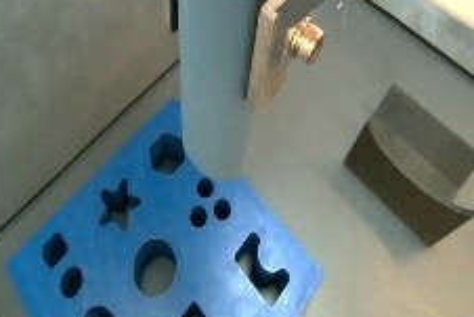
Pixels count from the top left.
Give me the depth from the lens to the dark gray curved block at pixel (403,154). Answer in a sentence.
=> The depth is 0.394 m.
